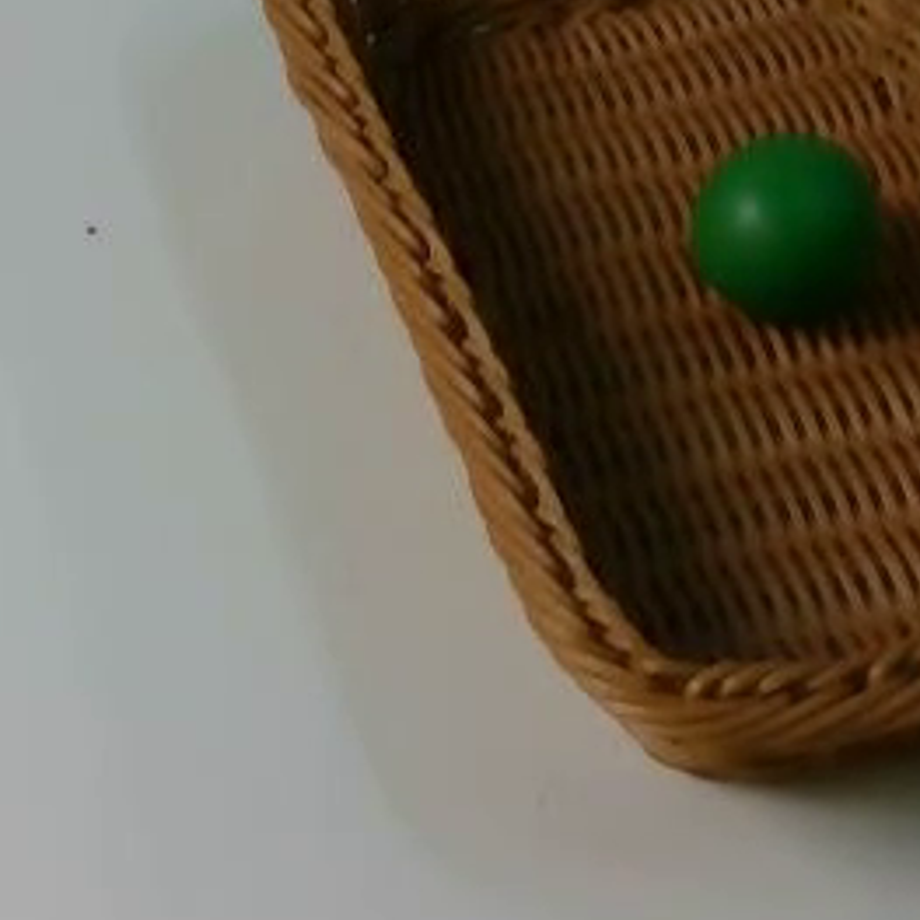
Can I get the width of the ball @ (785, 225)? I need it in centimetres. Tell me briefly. That'd be about 4.5 centimeters.
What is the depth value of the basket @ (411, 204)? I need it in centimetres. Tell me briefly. It's 48.4 centimeters away.
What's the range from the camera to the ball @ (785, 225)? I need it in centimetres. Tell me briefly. It's about 50.2 centimeters away.
